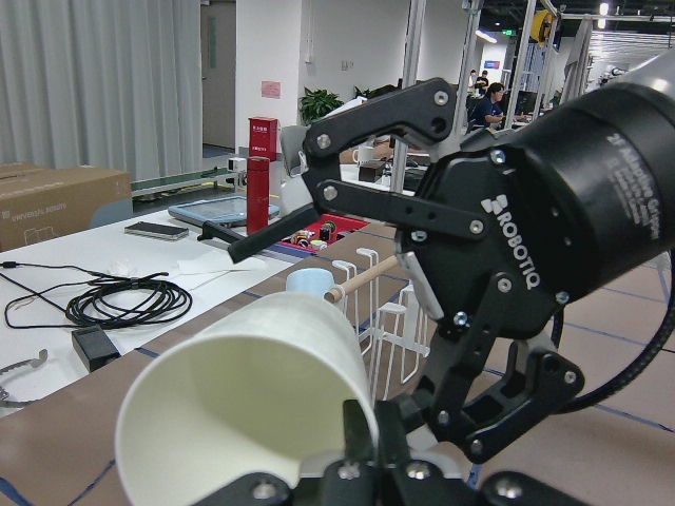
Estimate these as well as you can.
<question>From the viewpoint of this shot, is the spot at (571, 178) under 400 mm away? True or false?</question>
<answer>True.</answer>
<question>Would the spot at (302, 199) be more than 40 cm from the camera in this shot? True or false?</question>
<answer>False.</answer>
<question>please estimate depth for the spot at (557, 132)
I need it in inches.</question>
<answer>7.5 in.</answer>
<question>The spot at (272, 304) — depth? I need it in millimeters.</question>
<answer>190 mm.</answer>
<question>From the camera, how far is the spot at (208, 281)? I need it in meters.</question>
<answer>1.103 m.</answer>
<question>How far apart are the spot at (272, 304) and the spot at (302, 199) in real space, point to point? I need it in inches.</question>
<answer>1.7 in.</answer>
